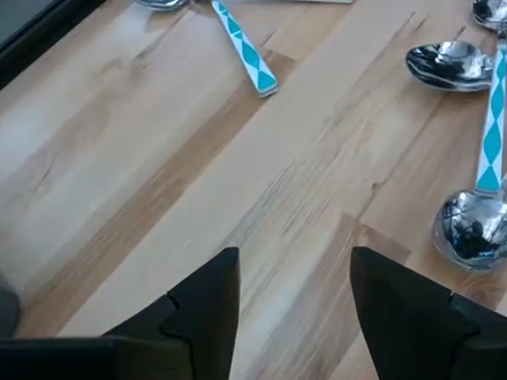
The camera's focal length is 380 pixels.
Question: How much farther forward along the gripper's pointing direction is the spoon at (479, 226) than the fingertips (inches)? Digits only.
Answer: 2.5

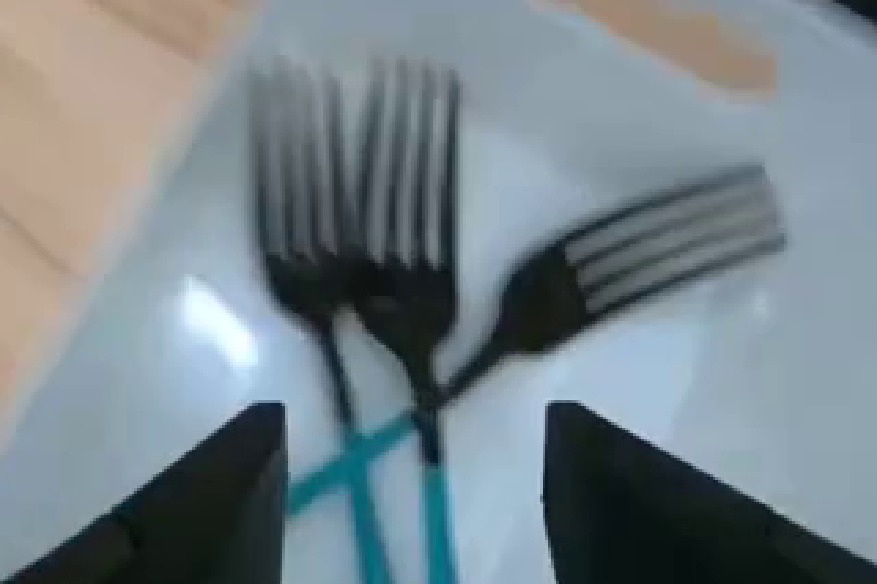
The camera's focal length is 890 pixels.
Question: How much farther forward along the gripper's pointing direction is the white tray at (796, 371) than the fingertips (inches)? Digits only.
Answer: 2.5

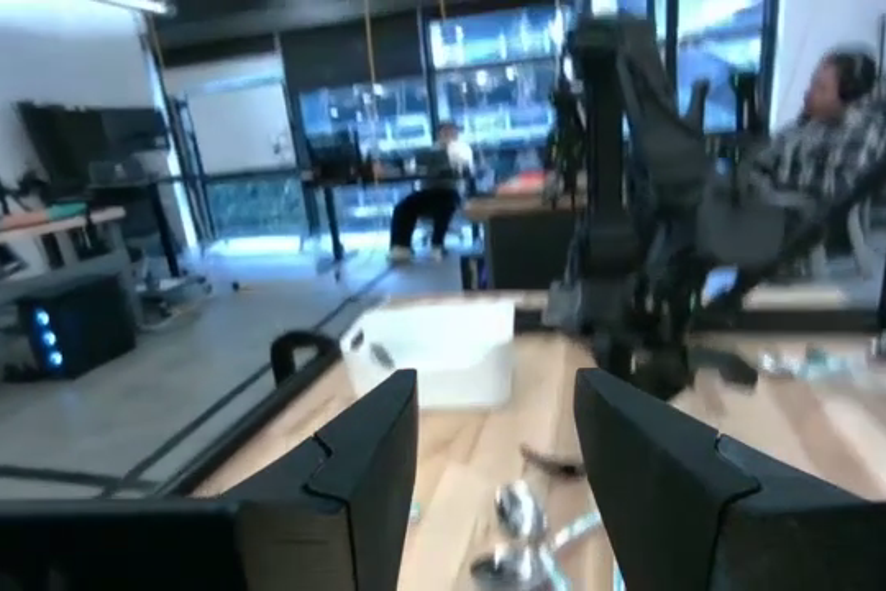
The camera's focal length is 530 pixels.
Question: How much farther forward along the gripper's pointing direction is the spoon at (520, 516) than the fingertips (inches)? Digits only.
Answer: 8.9

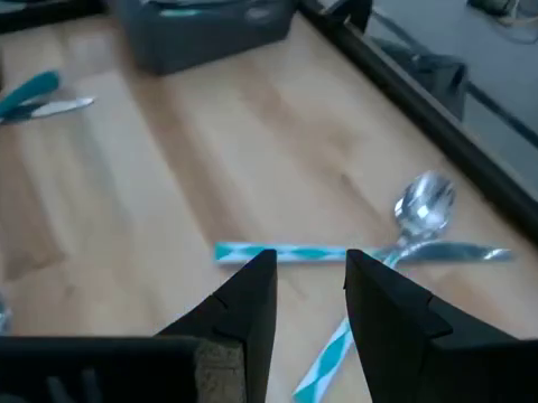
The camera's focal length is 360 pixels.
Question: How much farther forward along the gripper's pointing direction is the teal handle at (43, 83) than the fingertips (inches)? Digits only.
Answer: 9.9

